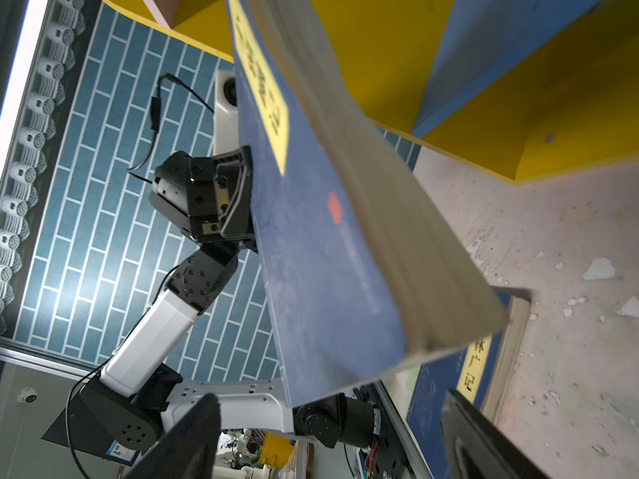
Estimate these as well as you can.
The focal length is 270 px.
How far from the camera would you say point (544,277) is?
The camera is 24.1 centimeters from point (544,277).

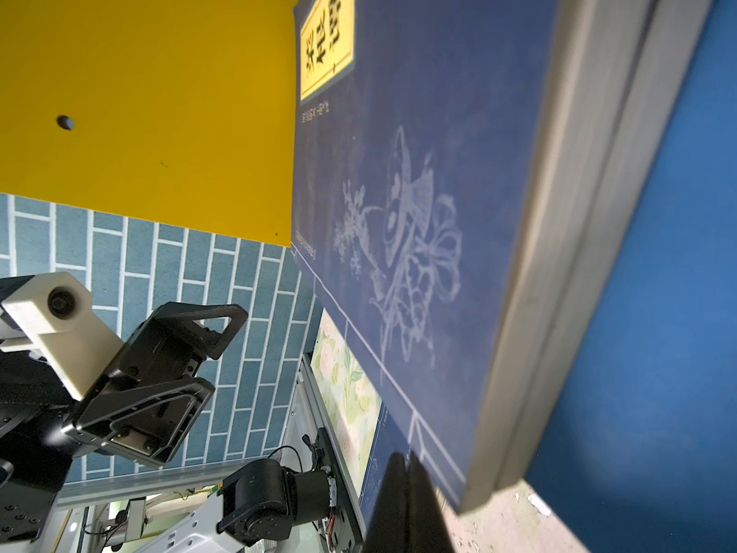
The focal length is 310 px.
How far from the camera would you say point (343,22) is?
The camera is 10.7 centimeters from point (343,22).

